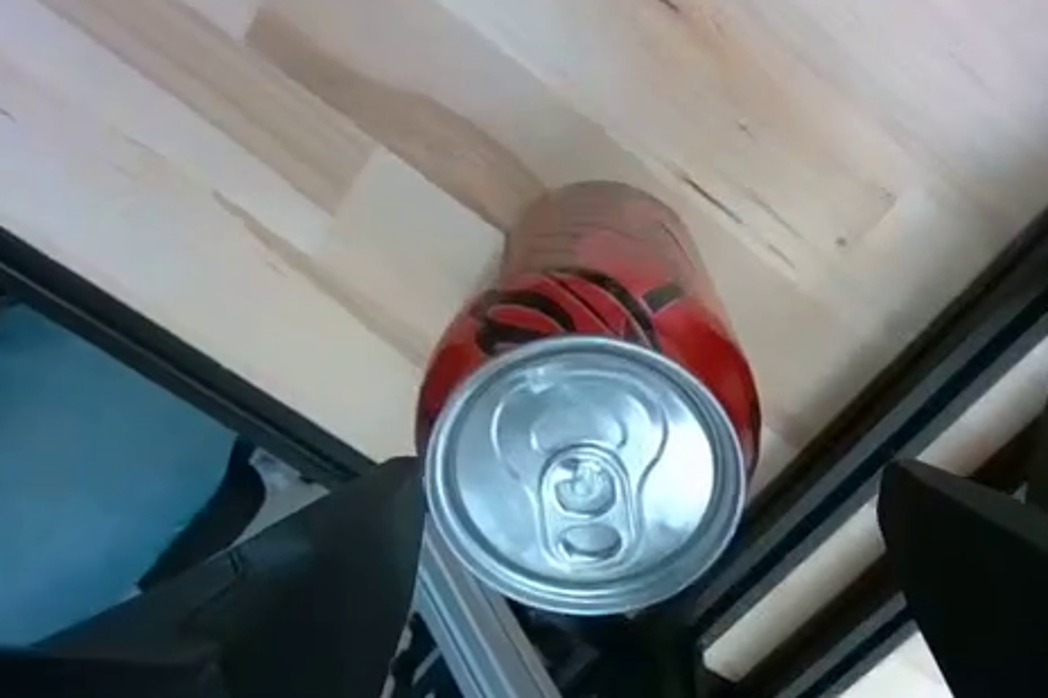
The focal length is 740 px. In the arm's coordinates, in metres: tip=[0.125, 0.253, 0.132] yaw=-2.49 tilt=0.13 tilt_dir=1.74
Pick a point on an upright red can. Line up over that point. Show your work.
Upright red can: at (588, 473)
Where the gripper would land: (669, 441)
Offset right in the image: about -0.013 m
Offset up in the image: about -0.005 m
Image right, in the arm's axes = (cos(yaw), sin(yaw)) = (cos(-2.49), sin(-2.49)) = (-0.795, -0.606)
Image up, in the arm's axes = (-sin(yaw), cos(yaw)) = (0.606, -0.795)
Move = offset right * image right + offset up * image up = -0.013 * (-0.795, -0.606) + (-0.005) * (0.606, -0.795) = (0.007, 0.012) m
Goal = tip + move = (0.125, 0.253) + (0.007, 0.012) = (0.132, 0.265) m
Length of the move = sqrt(0.007^2 + 0.012^2) = 0.014 m
Lined up before the move (within 0.02 m)? 0.014 < 0.02, so yes
